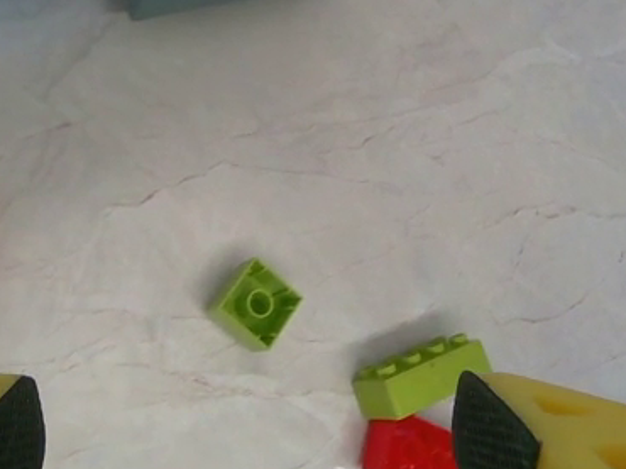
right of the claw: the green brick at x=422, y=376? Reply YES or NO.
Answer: YES
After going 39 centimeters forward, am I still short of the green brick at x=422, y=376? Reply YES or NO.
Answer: NO
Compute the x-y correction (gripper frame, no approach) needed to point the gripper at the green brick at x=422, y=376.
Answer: right: 8.7 centimeters, down: 16.5 centimeters
